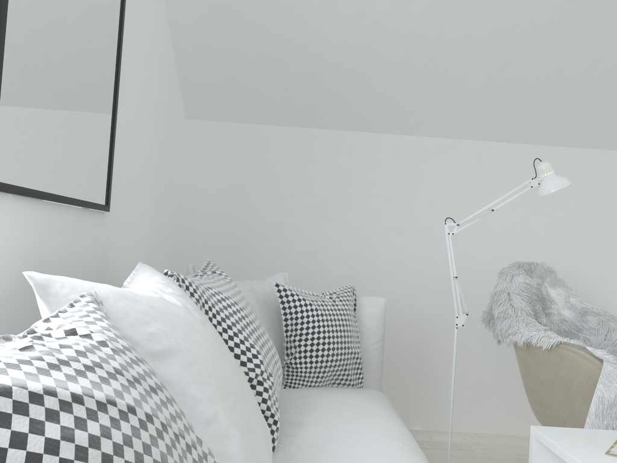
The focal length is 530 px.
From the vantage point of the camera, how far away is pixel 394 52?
8.30ft

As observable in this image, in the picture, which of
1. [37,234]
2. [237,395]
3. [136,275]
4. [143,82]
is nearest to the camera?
[237,395]

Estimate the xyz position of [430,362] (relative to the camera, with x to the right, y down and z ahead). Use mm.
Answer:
(675, 725, 2957)

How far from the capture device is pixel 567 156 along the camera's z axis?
3014 millimetres

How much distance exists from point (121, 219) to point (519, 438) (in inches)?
93.5

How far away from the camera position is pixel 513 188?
3.00 metres

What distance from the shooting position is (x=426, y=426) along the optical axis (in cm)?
295

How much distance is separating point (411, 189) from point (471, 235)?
423 millimetres

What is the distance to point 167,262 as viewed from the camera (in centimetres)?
275

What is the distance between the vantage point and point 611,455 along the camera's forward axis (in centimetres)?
128

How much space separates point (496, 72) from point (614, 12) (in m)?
0.53

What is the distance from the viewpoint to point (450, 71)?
2608mm

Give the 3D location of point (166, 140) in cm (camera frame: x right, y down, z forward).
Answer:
(-68, -43, 255)

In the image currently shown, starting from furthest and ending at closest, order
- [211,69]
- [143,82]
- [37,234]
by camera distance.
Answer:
[211,69]
[143,82]
[37,234]

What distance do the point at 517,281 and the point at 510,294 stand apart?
0.34ft

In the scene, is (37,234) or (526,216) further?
(526,216)

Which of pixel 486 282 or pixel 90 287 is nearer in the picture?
pixel 90 287

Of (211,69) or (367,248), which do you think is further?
(367,248)

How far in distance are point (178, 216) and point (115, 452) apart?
2491mm

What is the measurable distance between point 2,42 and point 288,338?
1.29m

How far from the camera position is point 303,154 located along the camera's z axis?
297cm

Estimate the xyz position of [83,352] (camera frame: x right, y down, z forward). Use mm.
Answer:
(-252, 136, 598)

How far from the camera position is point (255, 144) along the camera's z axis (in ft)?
9.72
